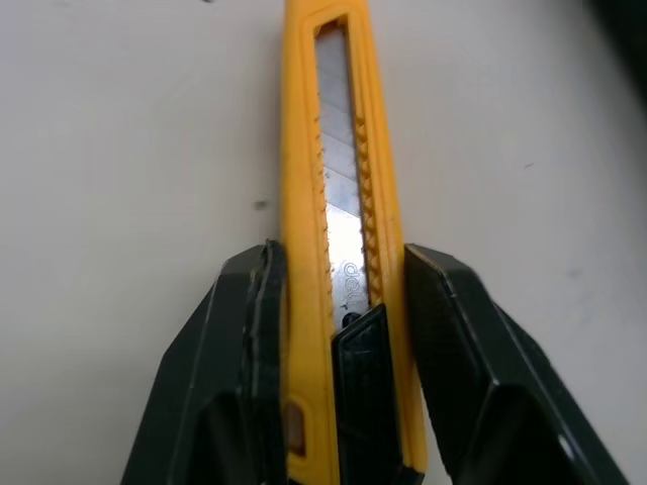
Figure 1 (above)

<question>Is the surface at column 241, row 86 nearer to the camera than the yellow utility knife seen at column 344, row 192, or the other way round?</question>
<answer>yellow utility knife seen at column 344, row 192</answer>
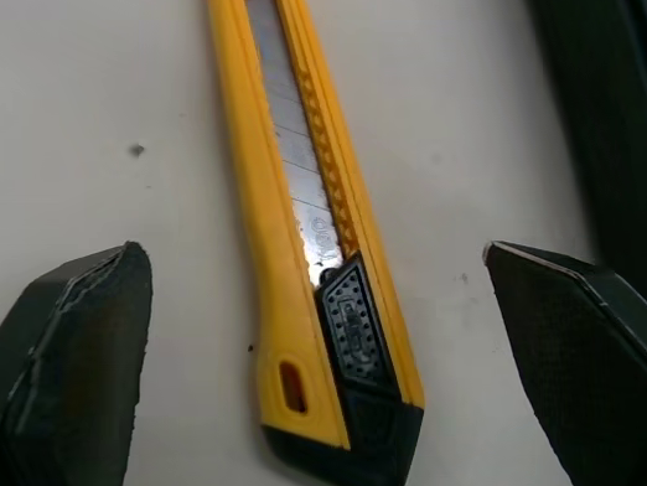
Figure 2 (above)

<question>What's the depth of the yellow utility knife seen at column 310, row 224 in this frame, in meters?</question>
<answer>0.117</answer>
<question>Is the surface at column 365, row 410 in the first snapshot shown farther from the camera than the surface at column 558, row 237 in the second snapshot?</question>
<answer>no</answer>
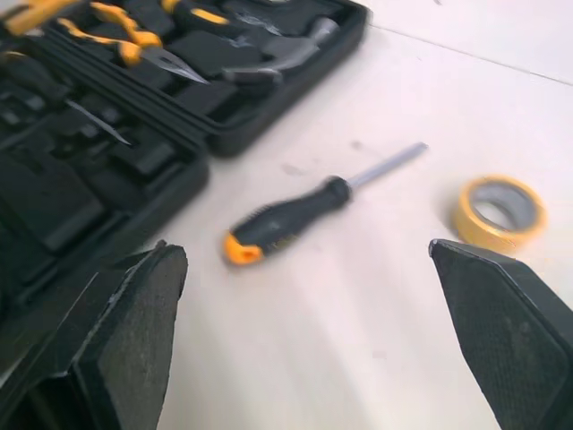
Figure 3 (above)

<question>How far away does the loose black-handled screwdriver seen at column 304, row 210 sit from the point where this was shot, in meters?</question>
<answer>0.205</answer>
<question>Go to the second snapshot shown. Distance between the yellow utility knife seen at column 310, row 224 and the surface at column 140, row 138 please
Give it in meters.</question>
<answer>0.049</answer>
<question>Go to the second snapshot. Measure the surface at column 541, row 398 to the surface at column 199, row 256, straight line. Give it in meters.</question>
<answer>0.077</answer>
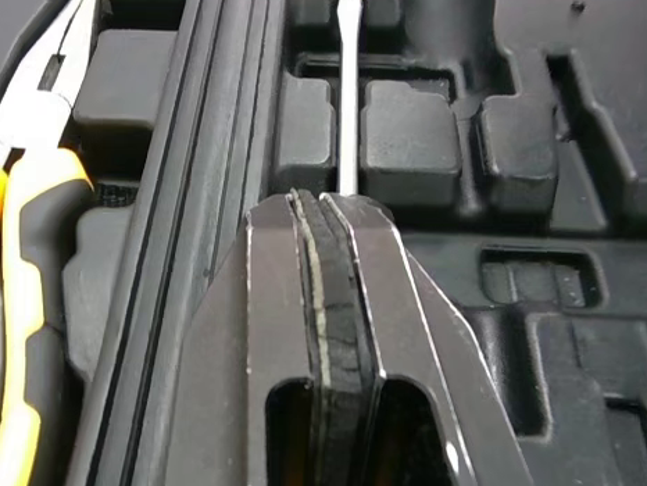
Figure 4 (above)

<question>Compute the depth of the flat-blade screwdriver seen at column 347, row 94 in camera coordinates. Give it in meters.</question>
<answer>0.134</answer>
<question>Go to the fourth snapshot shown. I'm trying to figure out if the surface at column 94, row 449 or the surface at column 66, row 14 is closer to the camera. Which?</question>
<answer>surface at column 94, row 449</answer>
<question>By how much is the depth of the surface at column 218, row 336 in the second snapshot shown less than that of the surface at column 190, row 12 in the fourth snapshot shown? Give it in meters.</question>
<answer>0.025</answer>
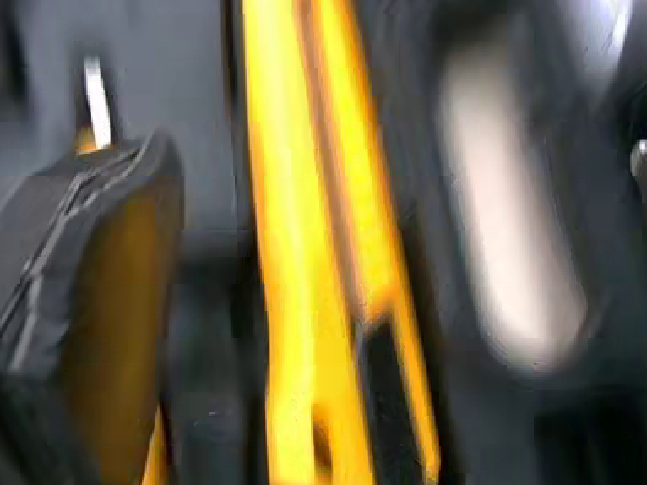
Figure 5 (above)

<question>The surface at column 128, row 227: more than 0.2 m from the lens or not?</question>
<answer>no</answer>
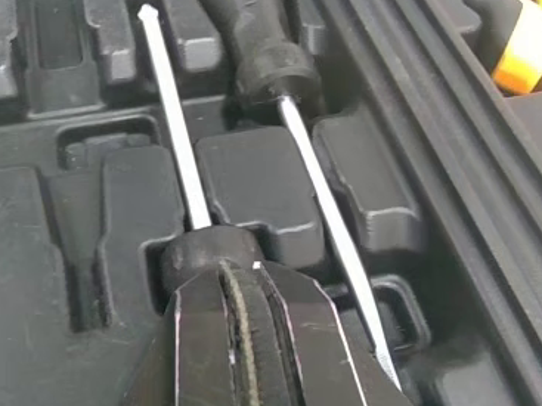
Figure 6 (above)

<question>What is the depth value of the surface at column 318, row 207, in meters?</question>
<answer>0.126</answer>
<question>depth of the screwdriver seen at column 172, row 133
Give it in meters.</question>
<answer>0.132</answer>
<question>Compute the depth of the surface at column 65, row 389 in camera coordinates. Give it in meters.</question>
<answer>0.097</answer>
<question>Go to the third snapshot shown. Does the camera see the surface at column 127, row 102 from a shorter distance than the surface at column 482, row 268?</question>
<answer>no</answer>
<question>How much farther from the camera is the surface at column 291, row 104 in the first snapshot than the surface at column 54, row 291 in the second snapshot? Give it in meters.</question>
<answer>0.041</answer>
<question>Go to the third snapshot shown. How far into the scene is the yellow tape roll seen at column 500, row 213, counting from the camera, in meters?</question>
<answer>0.211</answer>
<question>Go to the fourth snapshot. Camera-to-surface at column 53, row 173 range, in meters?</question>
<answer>0.108</answer>
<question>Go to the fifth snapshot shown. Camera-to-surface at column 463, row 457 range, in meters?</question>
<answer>0.143</answer>
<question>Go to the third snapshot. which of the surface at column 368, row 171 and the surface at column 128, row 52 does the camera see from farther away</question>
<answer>surface at column 128, row 52</answer>
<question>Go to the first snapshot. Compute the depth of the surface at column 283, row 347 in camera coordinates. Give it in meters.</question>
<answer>0.067</answer>
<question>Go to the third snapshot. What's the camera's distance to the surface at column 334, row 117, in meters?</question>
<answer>0.269</answer>
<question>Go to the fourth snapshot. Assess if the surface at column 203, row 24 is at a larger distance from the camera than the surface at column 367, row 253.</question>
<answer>yes</answer>
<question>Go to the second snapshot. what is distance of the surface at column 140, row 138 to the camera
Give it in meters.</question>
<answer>0.121</answer>
